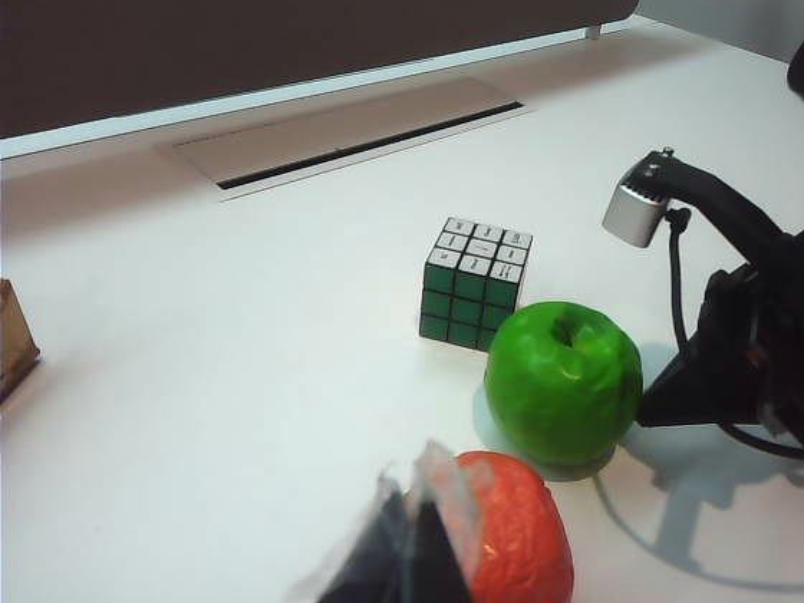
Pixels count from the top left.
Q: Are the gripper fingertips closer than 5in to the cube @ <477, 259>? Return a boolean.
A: False
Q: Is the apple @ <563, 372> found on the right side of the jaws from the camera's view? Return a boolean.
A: True
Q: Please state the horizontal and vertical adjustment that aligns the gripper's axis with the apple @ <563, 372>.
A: 2in to the right and 4in down.
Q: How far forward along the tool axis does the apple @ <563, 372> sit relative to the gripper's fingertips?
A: 7in.
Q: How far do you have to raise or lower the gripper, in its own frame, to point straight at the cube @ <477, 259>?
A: 4in down.
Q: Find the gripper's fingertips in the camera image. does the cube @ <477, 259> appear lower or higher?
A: Higher.
